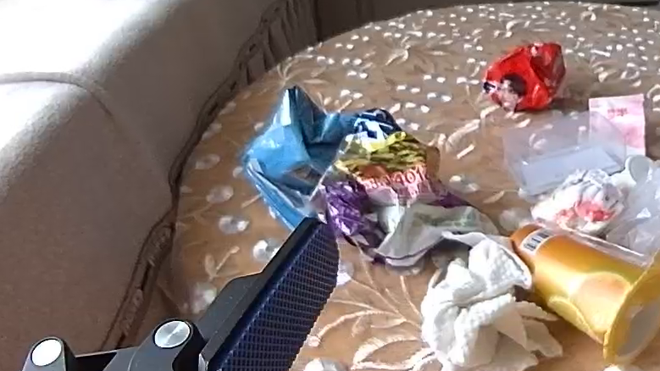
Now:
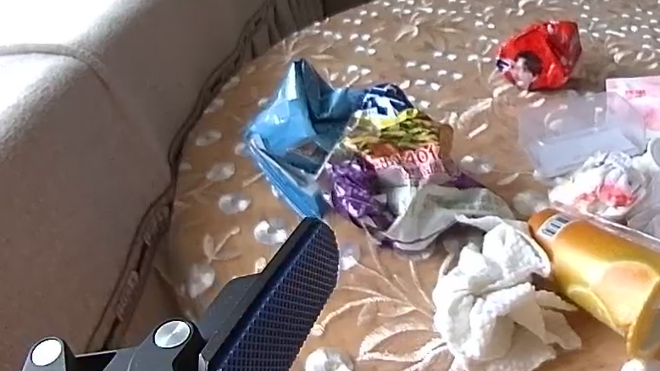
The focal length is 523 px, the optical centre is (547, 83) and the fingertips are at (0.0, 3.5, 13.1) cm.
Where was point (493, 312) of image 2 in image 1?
[476, 321]
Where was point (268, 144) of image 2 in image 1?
[265, 167]
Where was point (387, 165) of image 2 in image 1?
[377, 186]
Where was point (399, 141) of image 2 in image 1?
[388, 163]
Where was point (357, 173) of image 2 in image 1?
[349, 193]
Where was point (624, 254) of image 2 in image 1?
[600, 266]
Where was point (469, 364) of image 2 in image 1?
out of view
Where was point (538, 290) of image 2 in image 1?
[519, 300]
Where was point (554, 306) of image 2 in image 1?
[535, 316]
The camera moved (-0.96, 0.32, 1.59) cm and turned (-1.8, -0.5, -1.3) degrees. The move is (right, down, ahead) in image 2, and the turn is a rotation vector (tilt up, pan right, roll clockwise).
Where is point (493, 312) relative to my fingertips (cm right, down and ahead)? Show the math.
In image 1: (476, 321)
Lens distortion: too large to triangulate
Depth by eye ≈ 20.3 cm
Right of the camera ≈ -2.3 cm
Down from the camera ≈ 9.6 cm
Offset = (right, down, depth) - fingertips = (-2.3, 9.6, 20.3) - (0.0, 3.5, 13.1) = (-2.3, 6.1, 7.2) cm
Would closing now pinch that exact spot? no
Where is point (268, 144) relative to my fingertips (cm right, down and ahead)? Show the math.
In image 1: (265, 167)
Lens distortion: too large to triangulate
Depth by eye ≈ 29.8 cm
Right of the camera ≈ -17.8 cm
Down from the camera ≈ 3.9 cm
Offset = (right, down, depth) - fingertips = (-17.8, 3.9, 29.8) - (0.0, 3.5, 13.1) = (-17.8, 0.4, 16.7) cm
Would closing now pinch that exact spot? no
